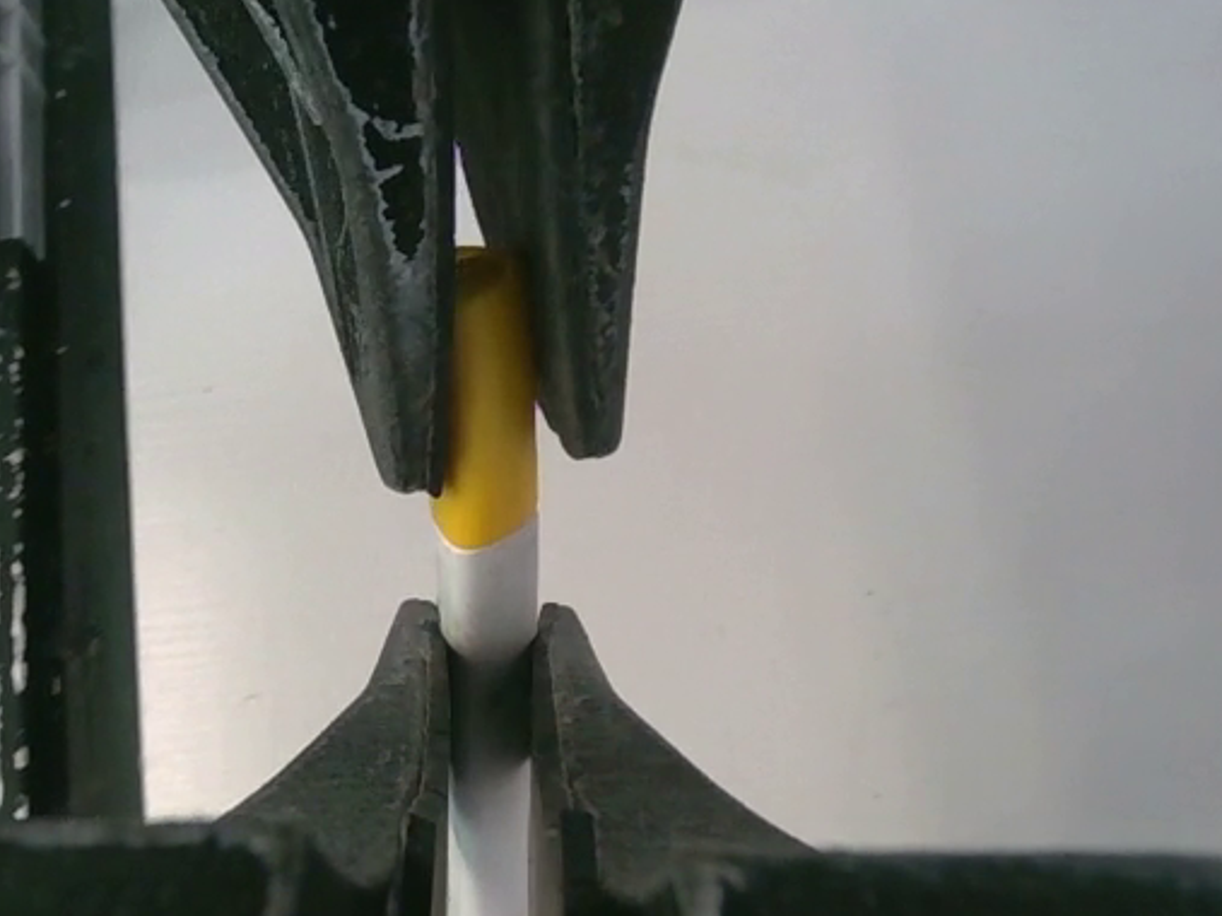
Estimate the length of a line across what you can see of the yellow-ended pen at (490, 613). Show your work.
Actual span ≈ 1.1 cm
Opposite edges: (442, 613), (536, 613)
Span in the image = 536 - 442 = 94 px
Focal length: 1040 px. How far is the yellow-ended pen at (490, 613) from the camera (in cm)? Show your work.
Depth = focal length · actual span / span in the image = 1040 · 1.1 / 94 = 12.2 cm
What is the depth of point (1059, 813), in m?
0.340
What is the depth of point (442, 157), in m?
0.082
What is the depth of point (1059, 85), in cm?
41.7
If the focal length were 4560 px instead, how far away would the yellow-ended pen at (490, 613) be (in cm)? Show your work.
Depth = focal length · actual span / span in the image = 4560 · 1.1 / 94 = 53.4 cm
